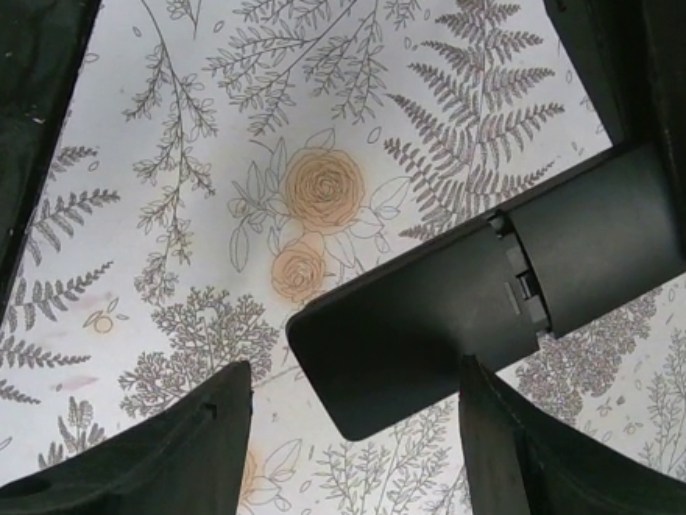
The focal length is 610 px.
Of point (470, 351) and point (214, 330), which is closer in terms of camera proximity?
point (470, 351)

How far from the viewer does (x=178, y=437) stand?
9.5cm

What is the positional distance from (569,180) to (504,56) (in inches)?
7.46

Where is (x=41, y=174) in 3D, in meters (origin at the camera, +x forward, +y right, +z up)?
(0.256, -0.124, 0.034)

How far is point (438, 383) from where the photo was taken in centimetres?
15.0

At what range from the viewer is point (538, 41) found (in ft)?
1.047

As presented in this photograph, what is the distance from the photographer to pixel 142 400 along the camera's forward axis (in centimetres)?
27.9

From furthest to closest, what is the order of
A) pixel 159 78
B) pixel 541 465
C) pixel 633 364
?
pixel 633 364
pixel 159 78
pixel 541 465

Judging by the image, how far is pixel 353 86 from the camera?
29.1 cm

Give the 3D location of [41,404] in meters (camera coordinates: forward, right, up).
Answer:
(0.265, -0.131, -0.064)

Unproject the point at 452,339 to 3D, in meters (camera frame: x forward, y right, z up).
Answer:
(0.148, 0.027, -0.020)

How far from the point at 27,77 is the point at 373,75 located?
0.483 ft

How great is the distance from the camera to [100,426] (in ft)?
0.900

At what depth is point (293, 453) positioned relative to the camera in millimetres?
306

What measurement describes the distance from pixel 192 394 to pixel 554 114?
0.894 ft

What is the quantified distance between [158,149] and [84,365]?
10.0 cm

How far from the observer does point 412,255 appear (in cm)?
15.0

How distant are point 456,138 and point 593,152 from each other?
0.087m

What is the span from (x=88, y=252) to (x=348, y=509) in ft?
0.608

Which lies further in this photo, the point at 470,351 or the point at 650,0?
the point at 470,351

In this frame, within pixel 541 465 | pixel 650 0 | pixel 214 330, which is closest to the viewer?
pixel 541 465

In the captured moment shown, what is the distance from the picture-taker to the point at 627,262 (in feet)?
0.489
